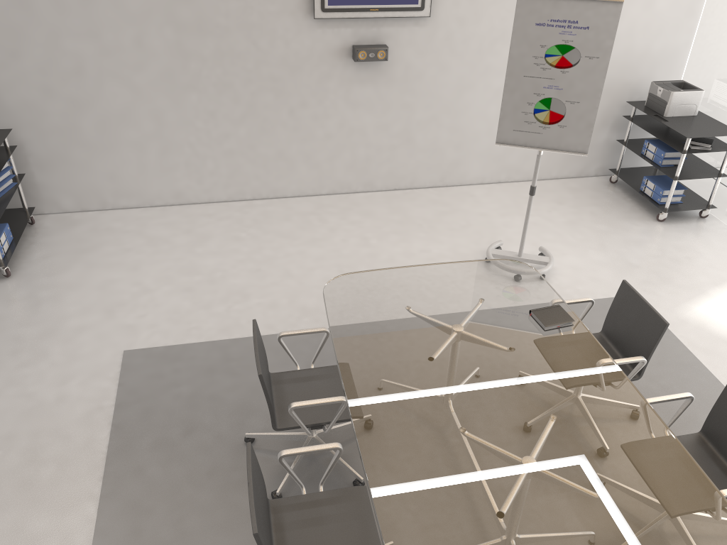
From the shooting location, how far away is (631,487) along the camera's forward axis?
251cm

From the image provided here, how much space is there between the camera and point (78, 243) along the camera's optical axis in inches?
210

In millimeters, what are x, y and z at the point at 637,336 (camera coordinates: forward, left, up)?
(3492, -1518, -352)

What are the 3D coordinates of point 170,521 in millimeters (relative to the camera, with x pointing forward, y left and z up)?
(3133, 959, -1242)

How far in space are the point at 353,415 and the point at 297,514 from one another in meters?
0.48

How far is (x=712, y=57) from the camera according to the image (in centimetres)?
590

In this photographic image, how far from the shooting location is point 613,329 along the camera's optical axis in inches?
145

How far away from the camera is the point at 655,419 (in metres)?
2.82

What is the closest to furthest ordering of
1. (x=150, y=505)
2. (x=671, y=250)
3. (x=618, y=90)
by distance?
(x=150, y=505) < (x=671, y=250) < (x=618, y=90)

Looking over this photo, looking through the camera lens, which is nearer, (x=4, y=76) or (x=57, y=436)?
(x=57, y=436)

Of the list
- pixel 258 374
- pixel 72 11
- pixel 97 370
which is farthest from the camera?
pixel 72 11

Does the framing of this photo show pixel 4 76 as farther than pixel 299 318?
Yes

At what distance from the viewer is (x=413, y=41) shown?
5.58 m

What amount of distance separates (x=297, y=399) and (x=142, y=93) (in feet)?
11.1

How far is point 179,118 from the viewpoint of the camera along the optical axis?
5.53 meters

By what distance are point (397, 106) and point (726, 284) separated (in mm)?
3192

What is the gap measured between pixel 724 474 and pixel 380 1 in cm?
427

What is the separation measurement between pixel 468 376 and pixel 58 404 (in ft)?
8.11

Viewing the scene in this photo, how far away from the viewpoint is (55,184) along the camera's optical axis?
18.4 ft

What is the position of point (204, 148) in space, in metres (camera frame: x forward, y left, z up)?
(5.72, 1.44, 1.13)

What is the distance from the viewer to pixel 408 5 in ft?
17.6

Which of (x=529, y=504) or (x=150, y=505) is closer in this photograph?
(x=529, y=504)

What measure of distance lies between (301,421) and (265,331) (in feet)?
4.86
